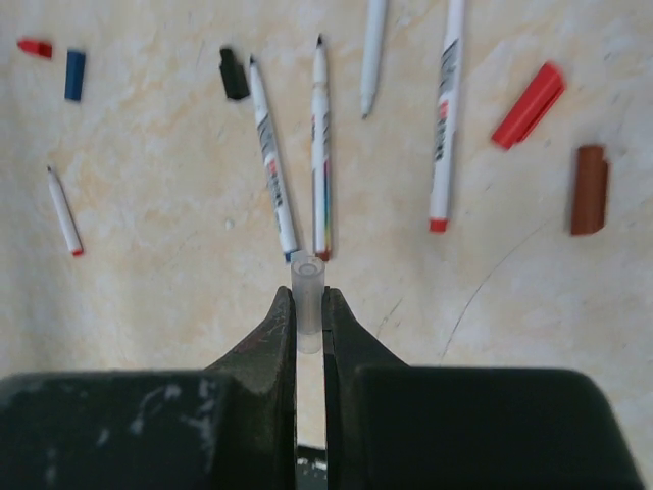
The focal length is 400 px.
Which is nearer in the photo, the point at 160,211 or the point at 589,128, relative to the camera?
the point at 589,128

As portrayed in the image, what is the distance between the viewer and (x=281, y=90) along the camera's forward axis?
25.5 cm

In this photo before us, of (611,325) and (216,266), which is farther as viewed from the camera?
(216,266)

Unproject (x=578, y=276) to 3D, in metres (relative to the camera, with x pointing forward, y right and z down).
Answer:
(0.197, 0.125, 0.014)

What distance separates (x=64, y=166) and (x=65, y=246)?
0.248 feet

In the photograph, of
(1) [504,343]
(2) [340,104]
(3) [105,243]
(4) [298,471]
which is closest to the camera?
(1) [504,343]

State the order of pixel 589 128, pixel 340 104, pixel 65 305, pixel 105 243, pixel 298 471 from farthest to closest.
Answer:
pixel 65 305 > pixel 105 243 > pixel 298 471 > pixel 340 104 > pixel 589 128

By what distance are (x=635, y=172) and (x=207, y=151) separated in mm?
254

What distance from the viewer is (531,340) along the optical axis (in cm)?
21.1

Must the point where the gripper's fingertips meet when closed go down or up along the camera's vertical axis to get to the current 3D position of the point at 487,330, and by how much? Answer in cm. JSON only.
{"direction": "down", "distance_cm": 2.5}

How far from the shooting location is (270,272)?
27.8 cm

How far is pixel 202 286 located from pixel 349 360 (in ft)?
0.804

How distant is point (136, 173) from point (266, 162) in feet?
0.442

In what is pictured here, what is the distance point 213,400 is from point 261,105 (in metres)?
0.245

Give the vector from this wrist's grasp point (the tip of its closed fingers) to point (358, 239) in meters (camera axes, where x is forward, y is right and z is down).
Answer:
(0.097, 0.023, -0.026)

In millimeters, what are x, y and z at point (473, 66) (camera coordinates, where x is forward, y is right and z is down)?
(204, 76, -93)

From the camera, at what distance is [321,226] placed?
0.807 ft

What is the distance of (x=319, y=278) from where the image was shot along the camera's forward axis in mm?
137

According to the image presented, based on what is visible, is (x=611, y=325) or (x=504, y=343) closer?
(x=611, y=325)

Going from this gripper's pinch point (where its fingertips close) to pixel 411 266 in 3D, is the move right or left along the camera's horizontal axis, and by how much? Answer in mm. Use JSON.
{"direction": "right", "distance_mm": 53}

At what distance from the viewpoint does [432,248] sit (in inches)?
8.94

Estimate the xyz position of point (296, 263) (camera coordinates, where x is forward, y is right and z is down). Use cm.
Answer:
(13.7, -1.0, 0.5)

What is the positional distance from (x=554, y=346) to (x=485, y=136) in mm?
115

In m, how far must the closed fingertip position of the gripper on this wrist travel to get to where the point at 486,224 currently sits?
0.114

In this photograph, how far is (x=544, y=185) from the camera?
198 mm

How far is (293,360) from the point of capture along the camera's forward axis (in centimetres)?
8.7

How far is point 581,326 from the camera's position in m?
0.199
